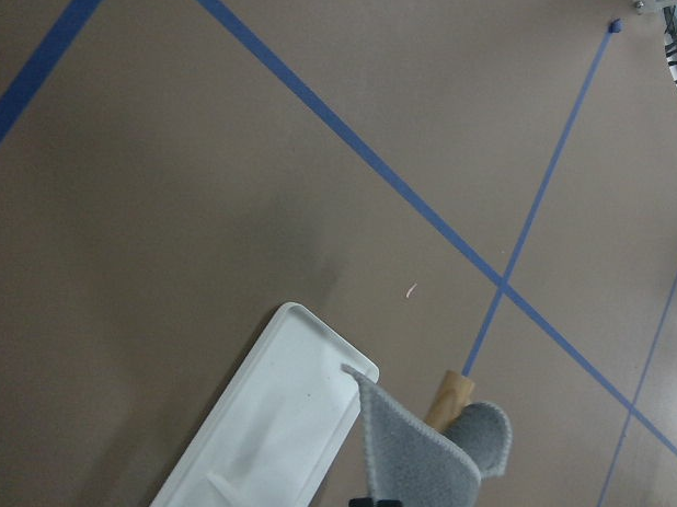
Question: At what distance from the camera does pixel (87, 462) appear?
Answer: 27.4 centimeters

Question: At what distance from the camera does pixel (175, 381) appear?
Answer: 30.0 centimeters

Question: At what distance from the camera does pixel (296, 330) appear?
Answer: 34.7 centimeters

